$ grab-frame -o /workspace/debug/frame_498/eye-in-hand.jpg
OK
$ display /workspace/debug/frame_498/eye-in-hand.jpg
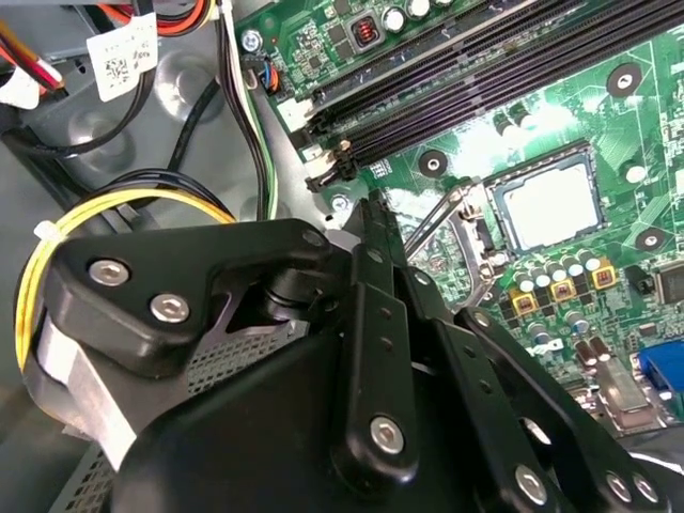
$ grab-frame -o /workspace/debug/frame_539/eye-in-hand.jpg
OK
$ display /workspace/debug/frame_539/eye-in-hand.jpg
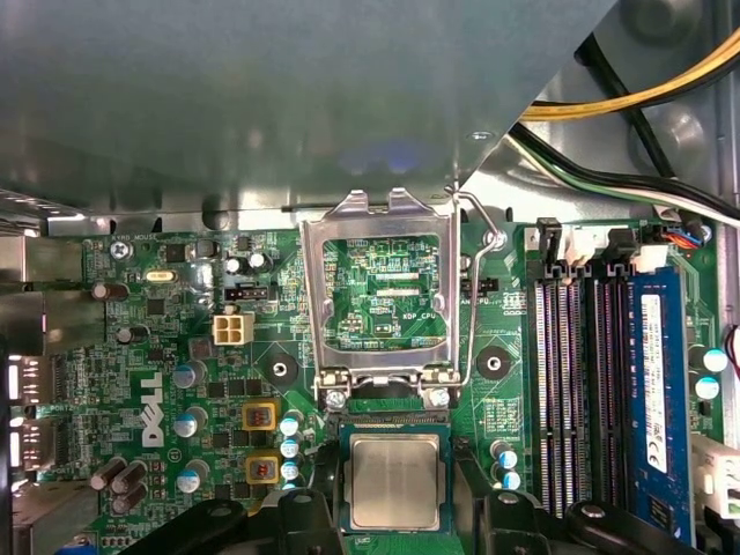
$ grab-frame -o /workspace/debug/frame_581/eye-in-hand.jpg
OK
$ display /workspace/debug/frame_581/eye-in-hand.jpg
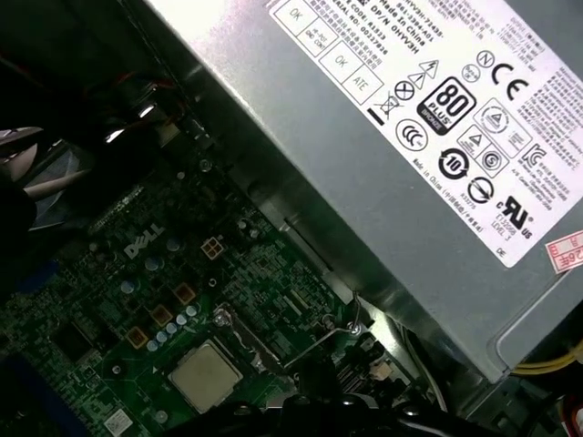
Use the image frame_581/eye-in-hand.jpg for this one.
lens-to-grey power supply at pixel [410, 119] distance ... 3.1 inches
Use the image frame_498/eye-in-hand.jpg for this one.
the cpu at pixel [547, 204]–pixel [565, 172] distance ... 0.6 inches
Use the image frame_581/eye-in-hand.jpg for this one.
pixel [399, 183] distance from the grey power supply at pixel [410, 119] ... 0.6 inches
